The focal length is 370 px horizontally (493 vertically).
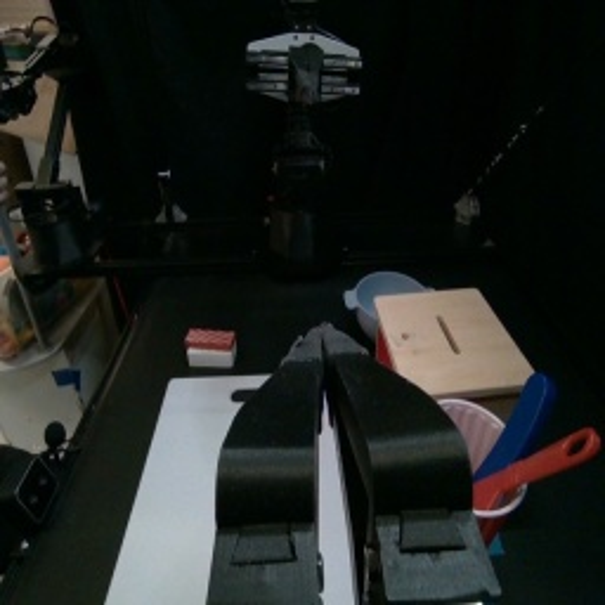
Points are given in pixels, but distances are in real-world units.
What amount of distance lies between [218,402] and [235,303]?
0.20 m

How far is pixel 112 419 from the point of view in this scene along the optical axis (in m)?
0.50

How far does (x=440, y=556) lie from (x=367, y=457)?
1.9cm

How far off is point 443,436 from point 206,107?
804 millimetres

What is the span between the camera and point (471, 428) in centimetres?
39.0

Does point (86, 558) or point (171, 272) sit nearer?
point (86, 558)

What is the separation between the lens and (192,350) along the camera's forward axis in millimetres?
565

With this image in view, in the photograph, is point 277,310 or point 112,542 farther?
point 277,310

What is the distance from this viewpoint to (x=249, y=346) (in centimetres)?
60.4

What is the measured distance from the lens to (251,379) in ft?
1.81

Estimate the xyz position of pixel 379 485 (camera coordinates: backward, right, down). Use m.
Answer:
(-0.073, 0.015, 0.027)

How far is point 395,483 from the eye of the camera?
0.233 feet

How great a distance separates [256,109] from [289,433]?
77.9 centimetres

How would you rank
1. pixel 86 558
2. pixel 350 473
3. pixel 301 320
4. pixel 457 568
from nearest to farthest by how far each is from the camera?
pixel 457 568 < pixel 350 473 < pixel 86 558 < pixel 301 320

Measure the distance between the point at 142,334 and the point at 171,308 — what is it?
6.9 centimetres

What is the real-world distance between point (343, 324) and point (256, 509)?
0.58 m

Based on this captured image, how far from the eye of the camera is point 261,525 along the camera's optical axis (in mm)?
71

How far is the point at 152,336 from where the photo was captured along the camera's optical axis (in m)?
0.62

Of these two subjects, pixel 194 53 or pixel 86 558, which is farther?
pixel 194 53

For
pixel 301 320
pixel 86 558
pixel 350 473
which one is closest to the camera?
pixel 350 473

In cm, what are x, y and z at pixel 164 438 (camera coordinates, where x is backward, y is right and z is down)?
(-47.6, -18.2, 13.1)

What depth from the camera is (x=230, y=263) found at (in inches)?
30.25

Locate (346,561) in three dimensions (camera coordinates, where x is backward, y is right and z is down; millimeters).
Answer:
(-371, 42, 195)
